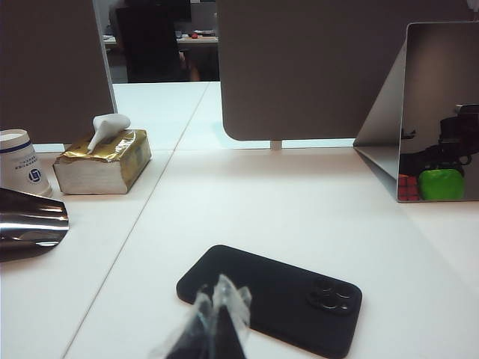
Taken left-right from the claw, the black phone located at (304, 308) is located 5.9 centimeters to the right.
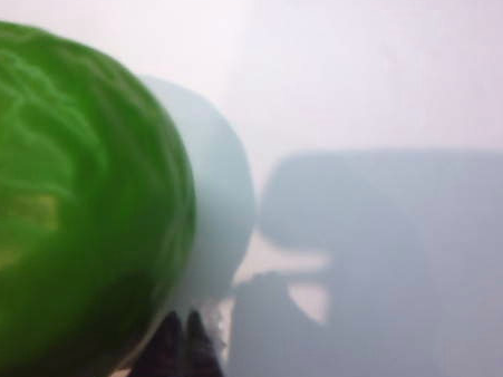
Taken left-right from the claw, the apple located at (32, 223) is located 2.3 centimeters to the left.
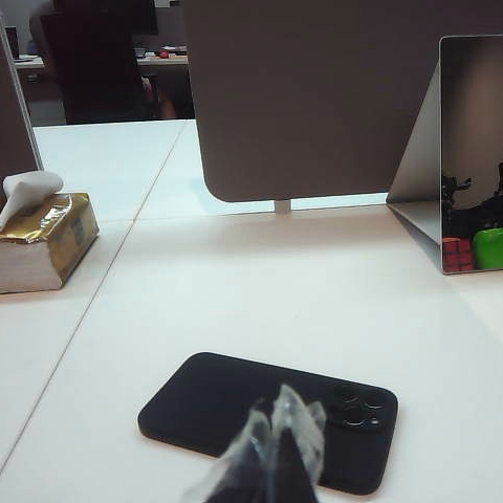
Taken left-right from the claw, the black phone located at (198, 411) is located 7.1 centimeters to the left.
